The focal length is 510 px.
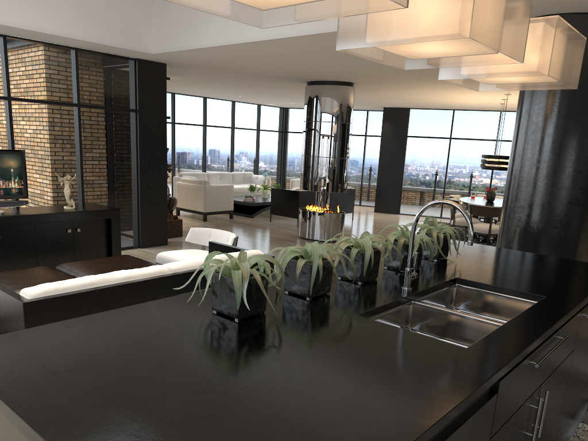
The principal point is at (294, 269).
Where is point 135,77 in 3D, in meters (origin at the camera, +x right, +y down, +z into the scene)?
(-2.25, -2.72, 7.22)

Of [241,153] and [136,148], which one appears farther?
[241,153]

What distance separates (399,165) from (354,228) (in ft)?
11.3

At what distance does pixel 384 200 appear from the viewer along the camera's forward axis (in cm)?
1361

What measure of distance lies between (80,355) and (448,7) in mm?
1594

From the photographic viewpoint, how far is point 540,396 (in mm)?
1954

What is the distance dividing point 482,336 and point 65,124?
6347mm

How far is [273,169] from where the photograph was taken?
610 inches

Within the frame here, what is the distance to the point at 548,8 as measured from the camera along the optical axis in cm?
370

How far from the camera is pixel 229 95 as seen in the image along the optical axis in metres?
12.1

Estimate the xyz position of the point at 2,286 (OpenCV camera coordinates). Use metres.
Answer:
(-1.76, 0.11, 3.06)

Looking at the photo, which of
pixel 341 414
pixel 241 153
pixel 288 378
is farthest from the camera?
pixel 241 153

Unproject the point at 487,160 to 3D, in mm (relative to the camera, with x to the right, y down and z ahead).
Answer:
(3488, -1954, 9123)

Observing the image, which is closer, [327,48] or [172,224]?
[327,48]

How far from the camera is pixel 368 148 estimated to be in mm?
14738

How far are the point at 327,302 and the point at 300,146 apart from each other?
13931 millimetres

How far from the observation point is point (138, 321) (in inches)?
67.3

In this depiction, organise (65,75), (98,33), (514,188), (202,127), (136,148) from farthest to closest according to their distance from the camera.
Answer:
1. (202,127)
2. (136,148)
3. (65,75)
4. (98,33)
5. (514,188)

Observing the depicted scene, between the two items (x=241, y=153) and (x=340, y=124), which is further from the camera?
(x=241, y=153)

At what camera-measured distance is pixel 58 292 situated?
2.99 meters

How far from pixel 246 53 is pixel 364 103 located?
6.54m

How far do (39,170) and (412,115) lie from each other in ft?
31.1

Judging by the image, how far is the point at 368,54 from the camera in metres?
2.15
